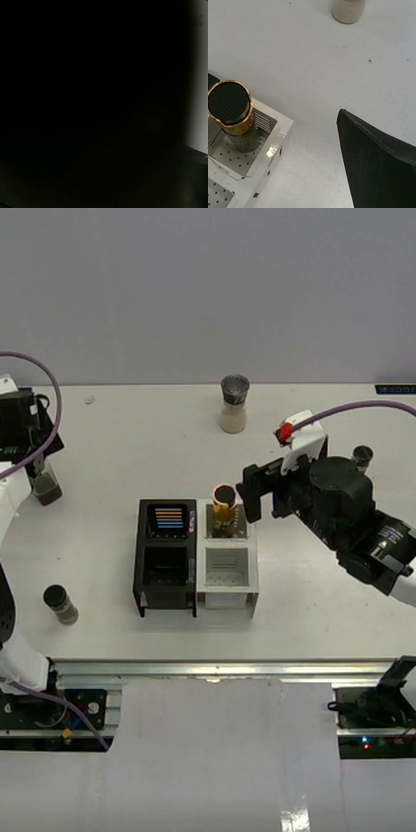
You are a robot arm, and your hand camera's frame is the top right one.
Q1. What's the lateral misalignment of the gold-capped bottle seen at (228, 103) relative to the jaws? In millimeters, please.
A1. Something like 40 mm left.

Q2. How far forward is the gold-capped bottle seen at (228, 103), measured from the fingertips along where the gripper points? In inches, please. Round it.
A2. Approx. 2 in.

